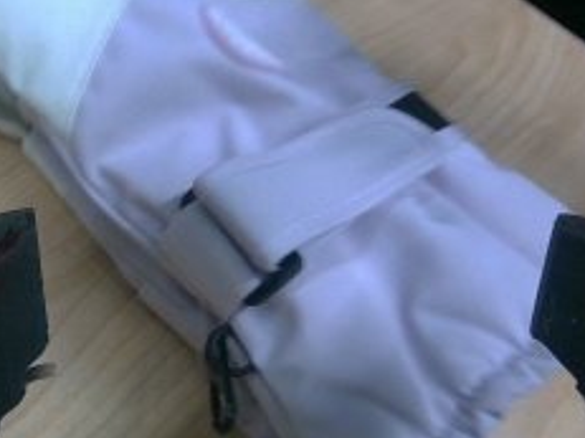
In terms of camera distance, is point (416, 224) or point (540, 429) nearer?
point (416, 224)

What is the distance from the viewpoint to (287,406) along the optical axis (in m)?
0.12

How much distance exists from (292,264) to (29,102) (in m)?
0.08

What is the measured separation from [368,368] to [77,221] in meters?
0.12

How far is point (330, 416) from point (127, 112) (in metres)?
0.09

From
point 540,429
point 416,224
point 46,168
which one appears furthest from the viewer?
point 540,429

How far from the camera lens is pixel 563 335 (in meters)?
0.09

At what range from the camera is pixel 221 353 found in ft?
0.42

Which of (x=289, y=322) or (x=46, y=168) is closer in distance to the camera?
(x=289, y=322)

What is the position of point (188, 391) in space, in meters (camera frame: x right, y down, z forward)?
(-0.032, 0.052, 0.165)

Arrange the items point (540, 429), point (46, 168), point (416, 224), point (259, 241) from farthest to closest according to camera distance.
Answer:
point (540, 429) > point (46, 168) > point (416, 224) > point (259, 241)

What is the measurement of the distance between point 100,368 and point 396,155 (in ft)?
0.34

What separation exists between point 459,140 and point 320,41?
55 mm

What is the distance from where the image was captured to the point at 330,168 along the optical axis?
13.2cm

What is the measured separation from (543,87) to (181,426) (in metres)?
0.28

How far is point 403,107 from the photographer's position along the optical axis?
163mm

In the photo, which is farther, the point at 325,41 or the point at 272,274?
the point at 325,41

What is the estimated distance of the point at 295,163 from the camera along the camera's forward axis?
13.0cm

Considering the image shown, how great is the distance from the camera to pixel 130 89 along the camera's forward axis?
0.449ft

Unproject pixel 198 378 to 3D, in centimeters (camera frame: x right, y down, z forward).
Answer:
(-2.9, 4.9, 16.8)

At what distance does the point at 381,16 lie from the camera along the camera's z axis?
321 mm

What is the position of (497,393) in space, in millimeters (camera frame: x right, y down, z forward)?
(43, 37, 121)

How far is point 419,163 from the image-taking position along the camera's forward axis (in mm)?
143
